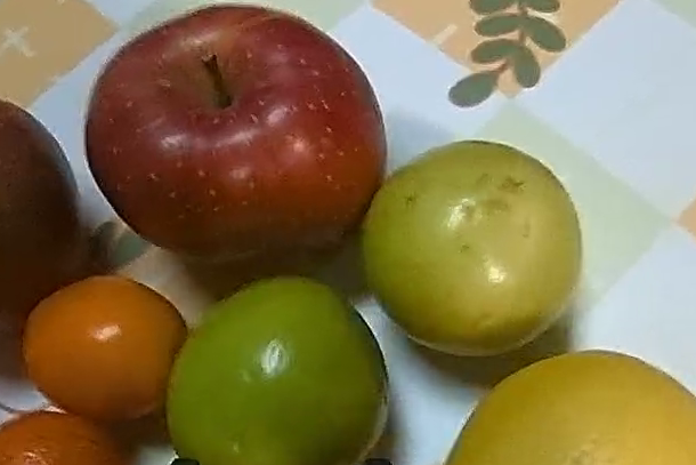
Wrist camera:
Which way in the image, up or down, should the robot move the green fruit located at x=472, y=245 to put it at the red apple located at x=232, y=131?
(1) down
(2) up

(2) up

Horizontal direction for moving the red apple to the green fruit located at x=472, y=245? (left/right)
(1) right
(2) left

(1) right

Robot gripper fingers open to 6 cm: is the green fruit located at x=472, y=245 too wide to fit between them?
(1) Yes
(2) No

(2) No

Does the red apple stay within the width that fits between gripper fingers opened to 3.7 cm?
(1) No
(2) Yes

(1) No

